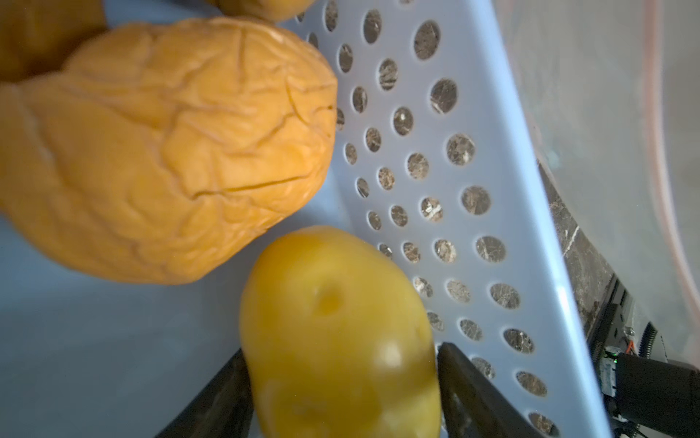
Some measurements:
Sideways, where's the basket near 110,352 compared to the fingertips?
7.4 centimetres to the left
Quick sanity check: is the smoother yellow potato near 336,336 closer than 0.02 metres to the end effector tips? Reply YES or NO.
NO
